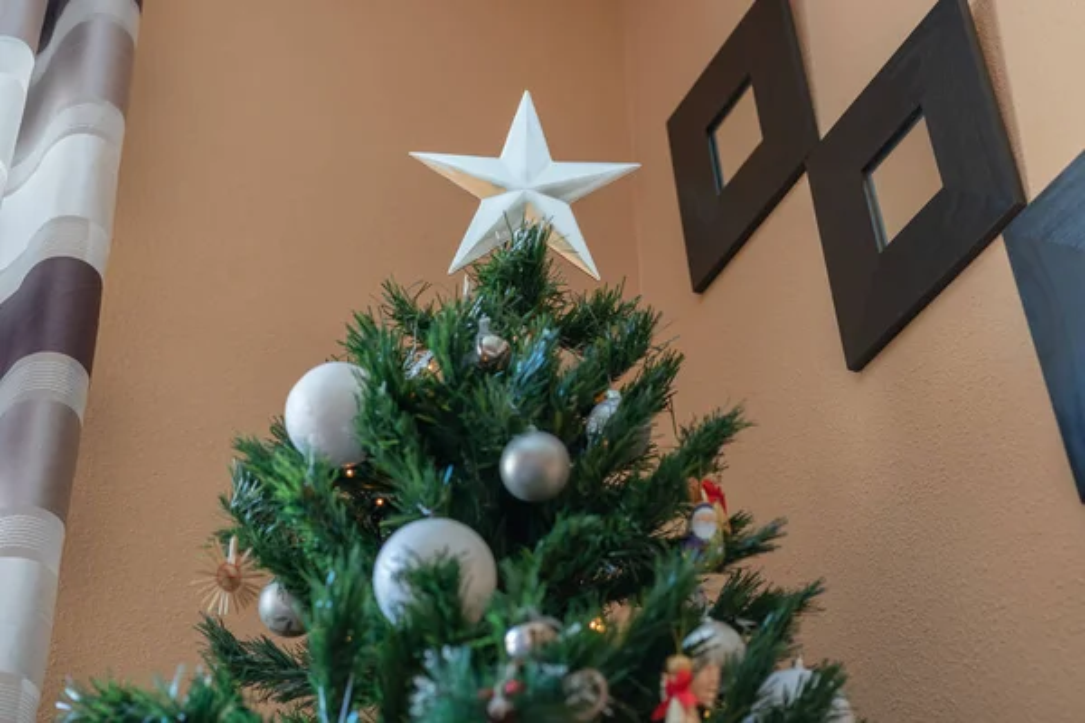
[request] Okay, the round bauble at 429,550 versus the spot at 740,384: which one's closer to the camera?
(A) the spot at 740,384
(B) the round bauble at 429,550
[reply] B
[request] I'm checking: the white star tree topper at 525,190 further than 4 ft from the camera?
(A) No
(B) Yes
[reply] B
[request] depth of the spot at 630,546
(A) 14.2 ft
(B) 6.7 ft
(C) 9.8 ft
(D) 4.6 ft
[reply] D
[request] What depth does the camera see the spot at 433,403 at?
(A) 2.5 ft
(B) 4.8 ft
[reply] B
